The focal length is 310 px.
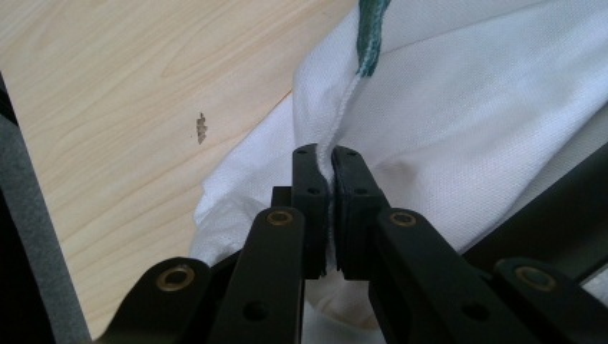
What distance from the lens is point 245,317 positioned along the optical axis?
5.0cm

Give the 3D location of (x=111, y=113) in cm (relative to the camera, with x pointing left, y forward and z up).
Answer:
(11.1, 17.9, 3.4)

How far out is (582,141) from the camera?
11.8 centimetres

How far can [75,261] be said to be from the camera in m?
0.18

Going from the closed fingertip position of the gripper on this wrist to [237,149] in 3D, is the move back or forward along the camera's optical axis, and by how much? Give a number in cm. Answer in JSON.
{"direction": "forward", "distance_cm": 3.9}

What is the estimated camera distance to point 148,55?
175 mm

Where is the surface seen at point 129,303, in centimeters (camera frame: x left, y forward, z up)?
(3.0, 5.3, -2.3)

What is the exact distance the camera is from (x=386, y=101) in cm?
12.4

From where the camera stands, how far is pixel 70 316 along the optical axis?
91.4 cm

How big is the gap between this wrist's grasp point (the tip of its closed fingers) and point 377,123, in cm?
3.2

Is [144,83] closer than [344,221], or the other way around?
[344,221]

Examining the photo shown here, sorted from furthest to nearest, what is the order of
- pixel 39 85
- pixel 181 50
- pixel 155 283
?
1. pixel 39 85
2. pixel 181 50
3. pixel 155 283

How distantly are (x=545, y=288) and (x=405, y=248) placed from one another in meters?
0.03

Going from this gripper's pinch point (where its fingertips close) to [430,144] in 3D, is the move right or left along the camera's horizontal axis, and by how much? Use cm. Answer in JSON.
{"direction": "right", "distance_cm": 3.4}

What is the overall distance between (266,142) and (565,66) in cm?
11.8

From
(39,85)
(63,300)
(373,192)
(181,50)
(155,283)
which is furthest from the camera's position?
(63,300)

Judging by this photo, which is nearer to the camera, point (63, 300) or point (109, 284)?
point (109, 284)

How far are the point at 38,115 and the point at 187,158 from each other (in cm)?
11.1

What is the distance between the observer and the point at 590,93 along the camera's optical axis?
10.0 cm

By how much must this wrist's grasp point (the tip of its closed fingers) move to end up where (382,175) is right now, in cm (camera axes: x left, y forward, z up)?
(-1.9, 0.5, 0.1)

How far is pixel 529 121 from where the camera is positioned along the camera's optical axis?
0.11 m

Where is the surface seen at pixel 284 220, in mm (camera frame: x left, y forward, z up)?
(5, 77, -12)

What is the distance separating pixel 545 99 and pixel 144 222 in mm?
189

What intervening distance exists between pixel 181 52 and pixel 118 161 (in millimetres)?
71

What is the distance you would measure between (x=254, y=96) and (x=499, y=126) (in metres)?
0.11

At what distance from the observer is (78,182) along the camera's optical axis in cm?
18.1

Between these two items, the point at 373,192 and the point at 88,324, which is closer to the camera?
the point at 373,192
